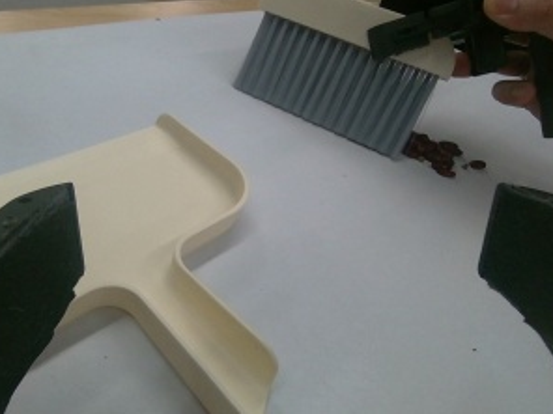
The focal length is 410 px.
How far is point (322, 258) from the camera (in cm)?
22.4
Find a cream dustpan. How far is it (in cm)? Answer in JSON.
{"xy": [161, 189], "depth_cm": 23.7}
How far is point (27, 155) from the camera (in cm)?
23.8
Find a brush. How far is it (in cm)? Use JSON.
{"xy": [312, 73], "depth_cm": 32.5}
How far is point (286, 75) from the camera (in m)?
0.335
